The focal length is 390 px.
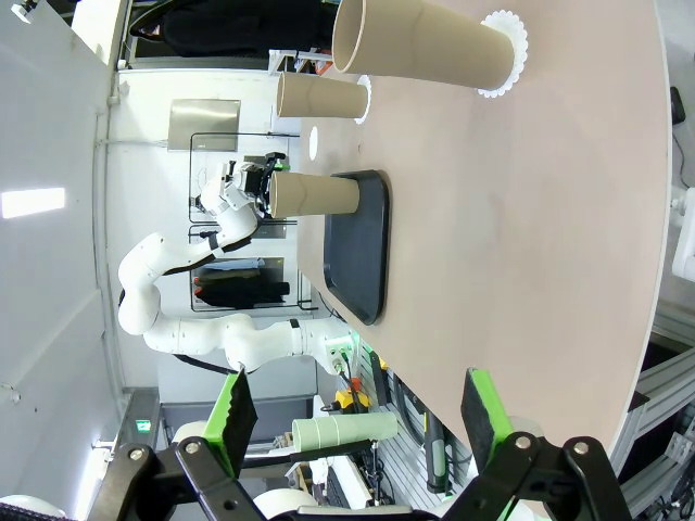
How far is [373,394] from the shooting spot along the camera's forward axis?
42.25 inches

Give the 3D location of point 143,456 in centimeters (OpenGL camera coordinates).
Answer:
(-5.8, -5.2, -9.3)

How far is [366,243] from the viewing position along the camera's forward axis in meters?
0.699

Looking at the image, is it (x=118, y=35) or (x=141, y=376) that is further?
(x=141, y=376)

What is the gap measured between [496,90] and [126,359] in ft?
16.332

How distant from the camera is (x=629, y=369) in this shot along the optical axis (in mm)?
222

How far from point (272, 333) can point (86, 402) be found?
127.17 inches

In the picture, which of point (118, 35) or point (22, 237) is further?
point (118, 35)

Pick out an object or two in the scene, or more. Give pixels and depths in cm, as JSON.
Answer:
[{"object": "desk", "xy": [543, 217], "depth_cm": 30.5}]

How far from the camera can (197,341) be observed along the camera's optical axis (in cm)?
108.2

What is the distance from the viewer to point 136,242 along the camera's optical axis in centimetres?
401.8

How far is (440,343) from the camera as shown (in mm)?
472

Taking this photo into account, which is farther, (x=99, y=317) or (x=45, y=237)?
(x=99, y=317)

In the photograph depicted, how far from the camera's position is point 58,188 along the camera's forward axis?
2.553 m

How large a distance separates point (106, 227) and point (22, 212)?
77.51 inches

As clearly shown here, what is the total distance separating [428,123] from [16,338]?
277.4 cm

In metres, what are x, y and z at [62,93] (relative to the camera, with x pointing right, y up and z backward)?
(-2.319, 1.436, -2.332)

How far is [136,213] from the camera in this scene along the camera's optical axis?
3957 mm
